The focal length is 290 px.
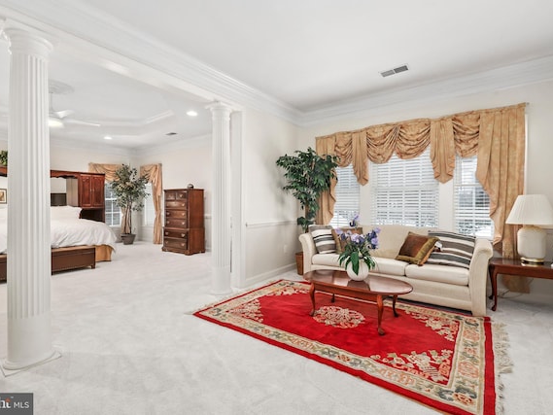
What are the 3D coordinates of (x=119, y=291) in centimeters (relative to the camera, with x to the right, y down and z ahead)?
(-232, 123, 431)

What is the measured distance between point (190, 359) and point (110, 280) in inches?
127

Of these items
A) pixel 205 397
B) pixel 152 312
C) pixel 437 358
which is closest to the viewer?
pixel 205 397

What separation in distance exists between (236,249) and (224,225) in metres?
0.48

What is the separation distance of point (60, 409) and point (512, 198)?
200 inches

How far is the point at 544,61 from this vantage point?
365 cm

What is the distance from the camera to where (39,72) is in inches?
93.9

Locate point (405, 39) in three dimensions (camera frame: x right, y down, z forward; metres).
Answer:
(1.43, -1.86, 3.24)

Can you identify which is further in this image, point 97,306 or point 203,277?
point 203,277

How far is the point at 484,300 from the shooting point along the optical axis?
10.6 ft

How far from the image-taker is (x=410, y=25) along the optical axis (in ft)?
9.84

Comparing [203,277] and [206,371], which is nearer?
[206,371]

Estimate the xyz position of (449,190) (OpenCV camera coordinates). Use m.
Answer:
(2.58, -0.25, 4.37)

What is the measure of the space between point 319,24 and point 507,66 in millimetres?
2756

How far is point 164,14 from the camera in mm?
2768

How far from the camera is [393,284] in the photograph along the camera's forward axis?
10.2 feet

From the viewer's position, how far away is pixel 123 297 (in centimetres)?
400

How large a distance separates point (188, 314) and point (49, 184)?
6.32 feet

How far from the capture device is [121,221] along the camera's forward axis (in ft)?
30.8

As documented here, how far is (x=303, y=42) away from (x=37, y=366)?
393 centimetres

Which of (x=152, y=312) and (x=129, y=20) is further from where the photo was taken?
(x=152, y=312)

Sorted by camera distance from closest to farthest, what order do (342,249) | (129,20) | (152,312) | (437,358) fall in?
(437,358), (129,20), (152,312), (342,249)

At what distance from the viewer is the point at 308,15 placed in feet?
9.24
